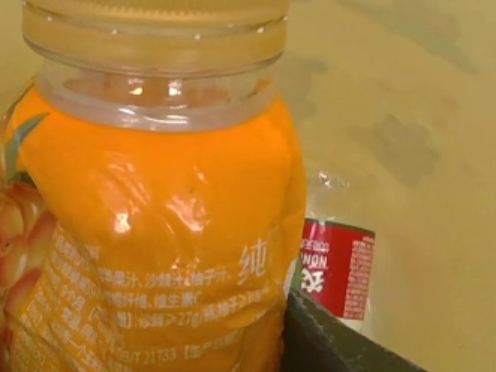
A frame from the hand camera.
Question: Compared with panning right, does panning the camera left carry more or less chance of the orange bottle near 144,186 blocking the middle of the view?
Answer: More

Question: Once the photo is flipped left to right, which side of the frame holds the orange bottle near 144,186, left or right?
Answer: Right

